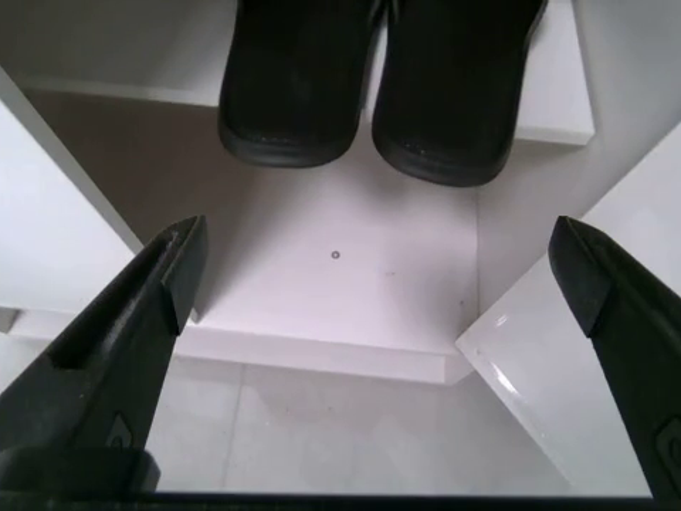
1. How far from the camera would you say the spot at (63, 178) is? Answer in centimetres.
20.7 cm
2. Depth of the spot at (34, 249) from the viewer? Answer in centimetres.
29.2 cm
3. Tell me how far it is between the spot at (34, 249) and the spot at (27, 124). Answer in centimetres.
14.3 cm
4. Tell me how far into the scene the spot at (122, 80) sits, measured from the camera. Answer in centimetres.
26.1 cm
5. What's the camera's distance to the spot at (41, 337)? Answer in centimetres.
54.7 cm
